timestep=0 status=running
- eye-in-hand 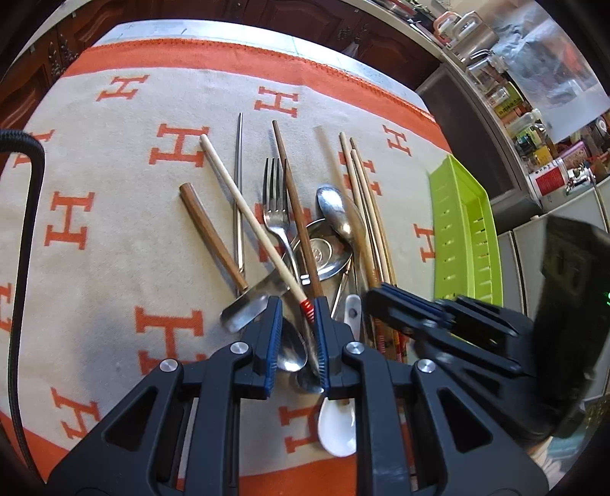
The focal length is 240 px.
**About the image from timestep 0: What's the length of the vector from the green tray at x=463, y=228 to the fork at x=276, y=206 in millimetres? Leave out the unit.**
196

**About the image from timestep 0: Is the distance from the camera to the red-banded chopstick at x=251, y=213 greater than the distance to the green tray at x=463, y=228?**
No

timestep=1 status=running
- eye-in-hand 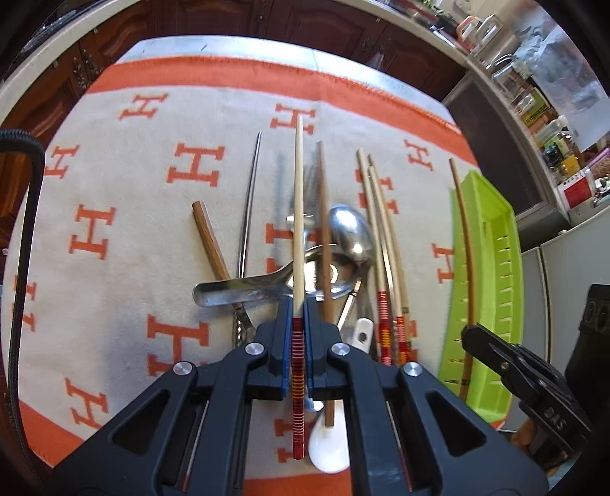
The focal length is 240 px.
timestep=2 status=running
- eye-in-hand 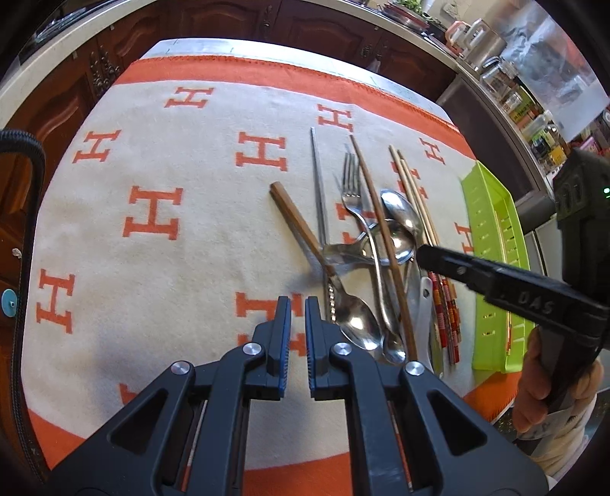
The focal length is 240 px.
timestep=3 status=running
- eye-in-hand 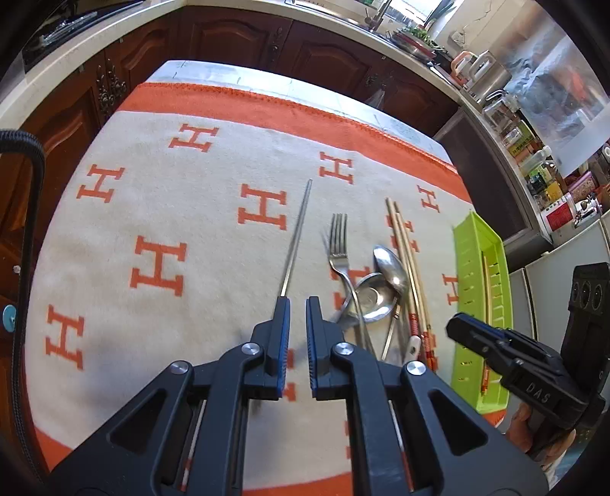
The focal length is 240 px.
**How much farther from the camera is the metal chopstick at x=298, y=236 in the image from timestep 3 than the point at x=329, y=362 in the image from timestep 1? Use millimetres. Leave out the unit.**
143

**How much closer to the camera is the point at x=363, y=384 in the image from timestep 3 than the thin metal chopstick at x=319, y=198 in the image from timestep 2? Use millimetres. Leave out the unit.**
138

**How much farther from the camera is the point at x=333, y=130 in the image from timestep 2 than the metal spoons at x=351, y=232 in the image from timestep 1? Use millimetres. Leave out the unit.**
53

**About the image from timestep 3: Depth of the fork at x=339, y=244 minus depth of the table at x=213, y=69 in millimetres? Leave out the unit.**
-82

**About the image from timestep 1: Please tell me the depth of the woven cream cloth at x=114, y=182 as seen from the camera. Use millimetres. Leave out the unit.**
154

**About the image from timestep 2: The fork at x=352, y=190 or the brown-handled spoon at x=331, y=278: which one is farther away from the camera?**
fork

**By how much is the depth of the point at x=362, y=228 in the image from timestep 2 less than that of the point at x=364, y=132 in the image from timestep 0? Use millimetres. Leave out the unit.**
59

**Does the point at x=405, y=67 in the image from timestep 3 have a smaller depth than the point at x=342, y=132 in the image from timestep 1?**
No

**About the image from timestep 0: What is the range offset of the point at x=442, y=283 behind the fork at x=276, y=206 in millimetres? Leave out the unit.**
40

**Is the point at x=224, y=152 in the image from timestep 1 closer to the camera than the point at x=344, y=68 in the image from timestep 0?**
Yes

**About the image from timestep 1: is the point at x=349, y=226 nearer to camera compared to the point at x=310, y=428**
No

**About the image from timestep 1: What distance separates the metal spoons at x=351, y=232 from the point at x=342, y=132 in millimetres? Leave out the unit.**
127

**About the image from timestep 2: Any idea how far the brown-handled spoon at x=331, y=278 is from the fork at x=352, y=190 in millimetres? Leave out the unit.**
91

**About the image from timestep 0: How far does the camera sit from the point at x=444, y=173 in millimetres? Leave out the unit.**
258

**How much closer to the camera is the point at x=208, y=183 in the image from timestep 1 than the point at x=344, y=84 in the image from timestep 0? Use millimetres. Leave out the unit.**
109

